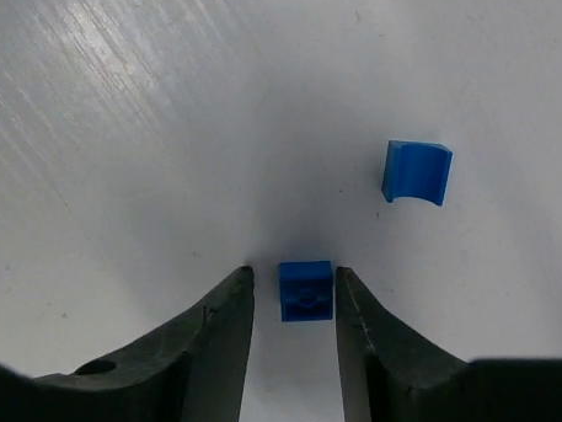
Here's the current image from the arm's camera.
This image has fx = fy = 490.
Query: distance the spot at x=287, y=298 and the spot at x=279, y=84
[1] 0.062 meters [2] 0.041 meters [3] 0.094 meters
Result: 1
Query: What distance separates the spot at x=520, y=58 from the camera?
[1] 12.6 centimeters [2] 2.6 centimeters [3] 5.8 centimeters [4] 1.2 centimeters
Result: 1
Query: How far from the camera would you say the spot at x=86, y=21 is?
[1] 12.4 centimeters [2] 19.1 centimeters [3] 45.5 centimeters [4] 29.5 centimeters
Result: 1
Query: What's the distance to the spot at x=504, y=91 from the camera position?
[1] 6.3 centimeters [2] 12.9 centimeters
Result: 2
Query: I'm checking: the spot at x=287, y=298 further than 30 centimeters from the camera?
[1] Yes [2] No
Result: 2
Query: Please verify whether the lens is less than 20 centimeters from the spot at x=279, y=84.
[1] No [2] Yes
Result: 2
